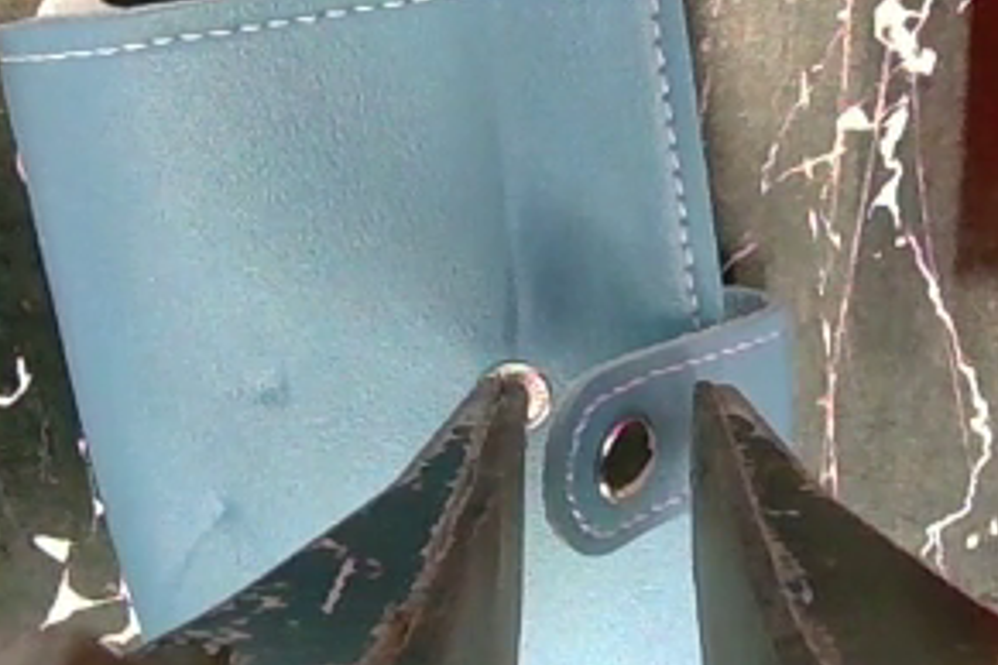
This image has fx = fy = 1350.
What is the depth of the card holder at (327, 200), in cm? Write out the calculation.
Physical size ≈ 8.3 cm
Opposite edges: (83, 428), (763, 300)
Size in pixels = √((763 - 83)² + (428 - 300)²) = 692 px
Depth = focal length · physical size / size in pixels = 1350 · 8.3 / 692 = 16.2 cm
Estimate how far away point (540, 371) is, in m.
0.158
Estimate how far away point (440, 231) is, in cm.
15.0
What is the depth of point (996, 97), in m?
0.171
